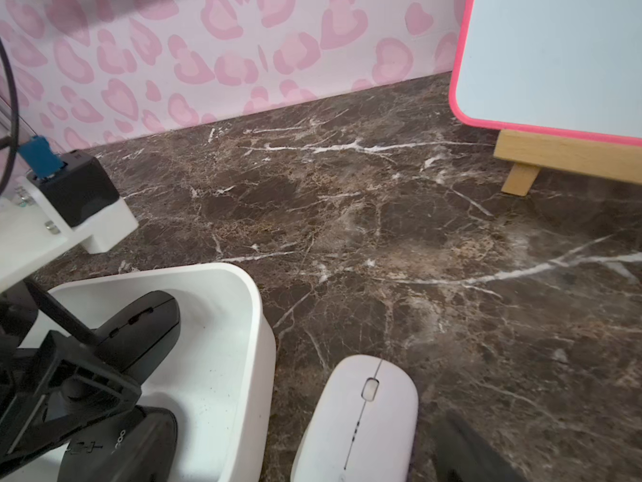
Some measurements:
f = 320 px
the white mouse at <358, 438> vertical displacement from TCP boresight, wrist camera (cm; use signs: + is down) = 8
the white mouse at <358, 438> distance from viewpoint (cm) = 18
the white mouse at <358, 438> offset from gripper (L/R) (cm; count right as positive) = 3
